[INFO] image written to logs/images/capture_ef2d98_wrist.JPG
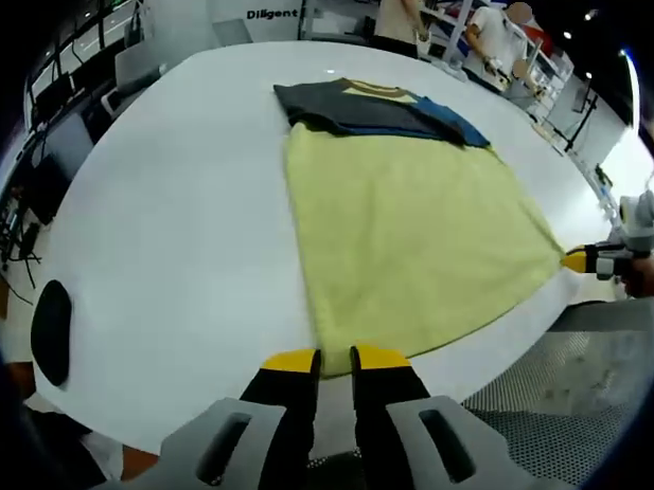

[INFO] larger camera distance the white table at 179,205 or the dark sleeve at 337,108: the dark sleeve
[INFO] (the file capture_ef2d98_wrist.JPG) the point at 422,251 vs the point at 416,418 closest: the point at 416,418
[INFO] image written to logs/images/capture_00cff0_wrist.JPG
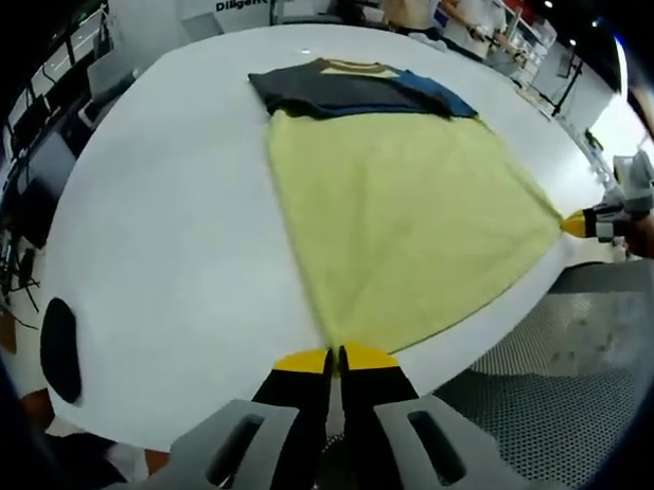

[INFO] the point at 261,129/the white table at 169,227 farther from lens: the point at 261,129
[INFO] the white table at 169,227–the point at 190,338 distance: 9.0 centimetres
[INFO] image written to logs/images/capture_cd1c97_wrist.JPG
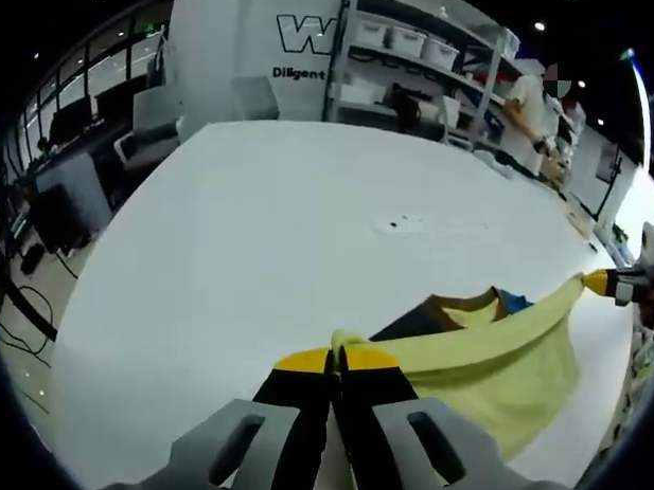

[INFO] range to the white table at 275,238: 27.7 centimetres
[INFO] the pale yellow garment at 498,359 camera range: 15.3 centimetres
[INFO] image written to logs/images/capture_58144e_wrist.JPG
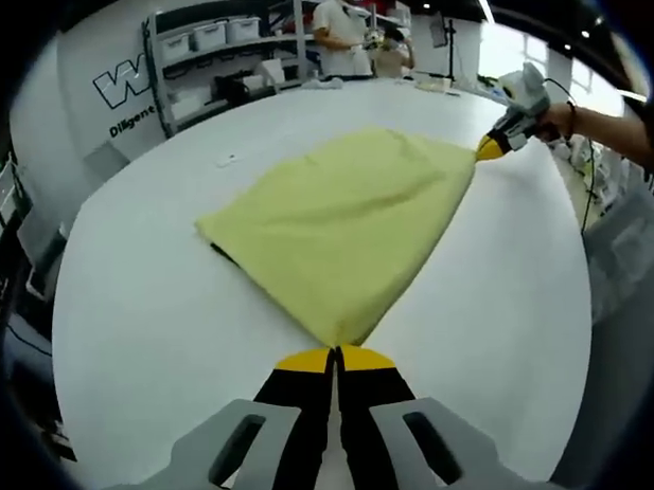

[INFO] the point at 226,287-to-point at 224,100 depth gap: 138.9 centimetres
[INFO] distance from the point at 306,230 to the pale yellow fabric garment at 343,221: 3.4 centimetres
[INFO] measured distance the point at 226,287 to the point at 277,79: 245.9 centimetres
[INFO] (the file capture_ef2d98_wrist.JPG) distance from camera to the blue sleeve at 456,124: 30.2 centimetres
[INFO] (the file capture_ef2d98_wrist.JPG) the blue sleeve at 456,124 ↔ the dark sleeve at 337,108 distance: 21.5 centimetres
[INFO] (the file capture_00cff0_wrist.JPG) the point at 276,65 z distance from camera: 30.6 centimetres
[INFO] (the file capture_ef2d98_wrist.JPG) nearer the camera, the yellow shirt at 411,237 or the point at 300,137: the yellow shirt at 411,237
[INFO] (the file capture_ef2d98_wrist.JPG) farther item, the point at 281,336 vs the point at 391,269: the point at 391,269
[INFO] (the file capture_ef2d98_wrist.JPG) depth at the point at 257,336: 12.3 centimetres
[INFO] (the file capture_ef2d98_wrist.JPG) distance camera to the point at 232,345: 11.7 centimetres
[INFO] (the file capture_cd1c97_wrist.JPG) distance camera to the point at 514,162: 91.4 centimetres
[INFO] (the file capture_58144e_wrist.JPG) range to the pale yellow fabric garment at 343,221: 19.8 centimetres
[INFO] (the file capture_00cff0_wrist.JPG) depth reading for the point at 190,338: 11.7 centimetres
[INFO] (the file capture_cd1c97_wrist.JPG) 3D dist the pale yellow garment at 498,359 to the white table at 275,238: 29.2 centimetres
